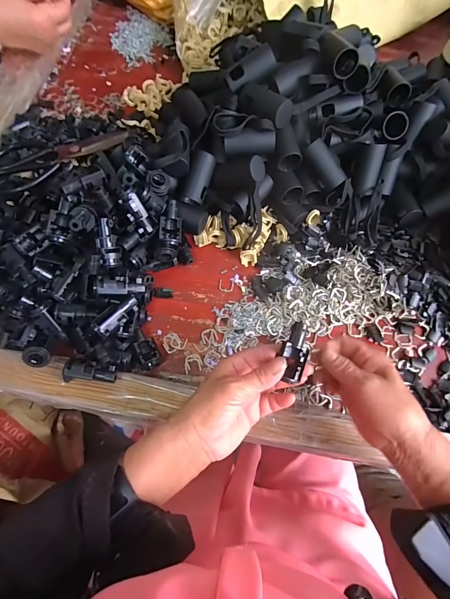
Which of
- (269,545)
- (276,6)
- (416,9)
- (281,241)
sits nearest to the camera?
(269,545)

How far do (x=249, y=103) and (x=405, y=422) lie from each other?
38.1cm

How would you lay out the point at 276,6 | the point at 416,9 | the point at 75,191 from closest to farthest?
the point at 75,191
the point at 276,6
the point at 416,9

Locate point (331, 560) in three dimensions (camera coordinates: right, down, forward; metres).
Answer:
(0.098, 0.241, 0.293)

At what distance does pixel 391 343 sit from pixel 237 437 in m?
0.24

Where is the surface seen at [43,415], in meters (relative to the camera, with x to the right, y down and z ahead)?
(-0.447, 0.285, 0.781)

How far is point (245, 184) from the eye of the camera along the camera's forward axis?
0.40 metres

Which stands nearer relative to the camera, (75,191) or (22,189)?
(75,191)

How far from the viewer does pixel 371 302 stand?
0.41 metres

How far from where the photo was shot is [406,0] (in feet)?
1.81

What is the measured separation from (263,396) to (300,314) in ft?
0.43

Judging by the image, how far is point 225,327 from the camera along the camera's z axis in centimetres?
39.7

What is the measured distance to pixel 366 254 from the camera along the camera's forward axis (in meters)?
0.42

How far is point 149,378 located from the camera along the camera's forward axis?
36.3cm

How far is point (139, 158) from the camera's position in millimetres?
376

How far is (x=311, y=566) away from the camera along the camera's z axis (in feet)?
0.89

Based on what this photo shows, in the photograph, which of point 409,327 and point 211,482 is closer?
point 211,482

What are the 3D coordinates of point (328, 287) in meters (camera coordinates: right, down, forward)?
(0.135, -0.015, 0.413)

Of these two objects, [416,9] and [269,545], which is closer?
[269,545]

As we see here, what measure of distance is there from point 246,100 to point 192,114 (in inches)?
2.87

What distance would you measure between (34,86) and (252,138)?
1.252 feet

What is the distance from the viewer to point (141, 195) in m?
0.35

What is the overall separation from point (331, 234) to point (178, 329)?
0.798 ft
